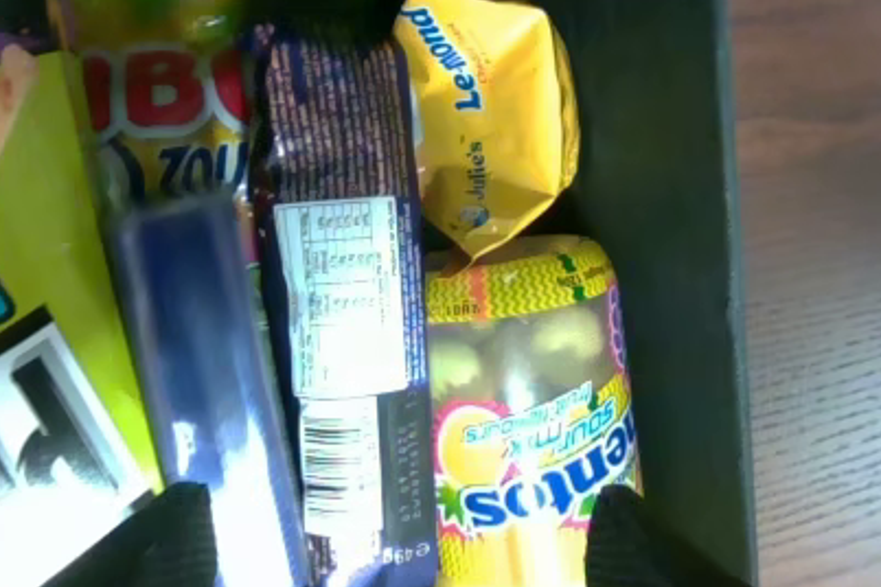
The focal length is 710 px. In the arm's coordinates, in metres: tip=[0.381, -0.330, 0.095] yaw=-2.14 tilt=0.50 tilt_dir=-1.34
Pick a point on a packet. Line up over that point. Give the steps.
Packet: pixel (485, 51)
Going straight down, the gripper lands at: (293, 406)
Gap right in the picture ≈ 0.039 m
Gap up in the picture ≈ 0.074 m
Picture right, in the arm's axes = (cos(yaw), sin(yaw)) = (cos(-2.14), sin(-2.14)) = (-0.539, -0.842)
Picture up, in the arm's axes = (-sin(yaw), cos(yaw)) = (0.842, -0.539)
Move = gap right × picture right + gap up × picture up = 0.039 × (-0.539, -0.842) + 0.074 × (0.842, -0.539) = (0.041, -0.073) m
Target = tip + move = (0.381, -0.330) + (0.041, -0.073) = (0.422, -0.403) m
Length of the move = √(0.041² + (-0.073)²) = 0.084 m
Lined up to begin with (within 0.02 m)? 0.084 ≥ 0.02, so no
